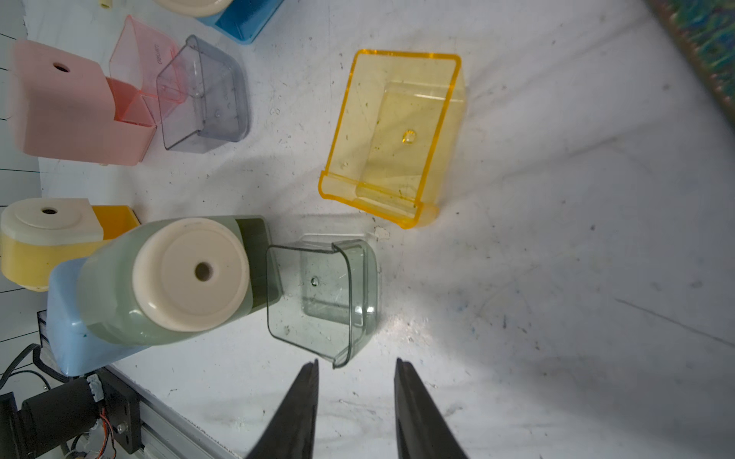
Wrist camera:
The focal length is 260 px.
### With respect to the gripper, is the yellow tray at (392, 134) located on the left or on the right? Reply in plain English.
My answer: right.

### Compute the distance along the gripper's forward axis from the finger tips to the green tray at (322, 294). Reply in plain English.
6.5 centimetres ahead.

### Starting from the current fingertip position, how should the arm move in the gripper frame to reach the green sharpener at (170, 278)? Reply in plain English.
That's 8.0 centimetres to the left, 2.1 centimetres up and 2.6 centimetres forward.

### The green tray at (322, 294), left or right of the fingertips, and how much? Reply in plain English.
From here, 2.3 centimetres to the left.

### To aim the TCP right at the yellow tray at (392, 134), is that up or down in the image? Reply in plain English.
Needs to go up.

### Is the yellow tray at (392, 134) beyond where the jaws end up after a 3 centimetres advance along their pointing direction?
Yes

